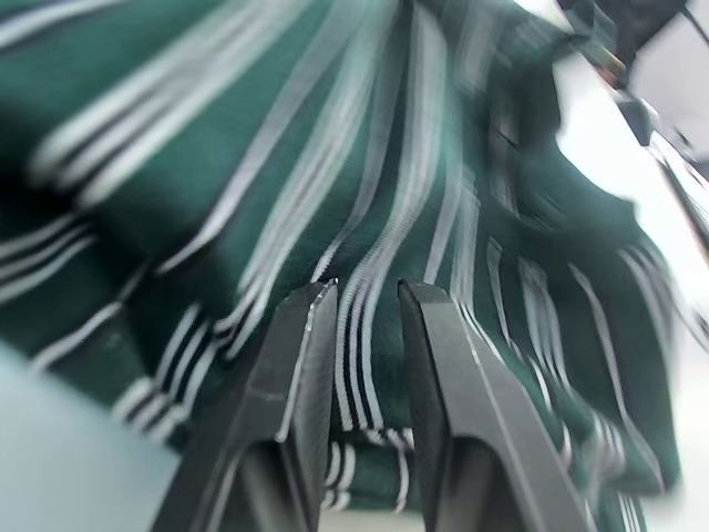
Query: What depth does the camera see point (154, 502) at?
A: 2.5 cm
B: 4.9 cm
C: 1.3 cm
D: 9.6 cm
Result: D
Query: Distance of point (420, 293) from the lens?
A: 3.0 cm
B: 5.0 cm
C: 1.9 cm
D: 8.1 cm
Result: D
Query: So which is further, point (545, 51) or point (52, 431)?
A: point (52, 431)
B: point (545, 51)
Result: B
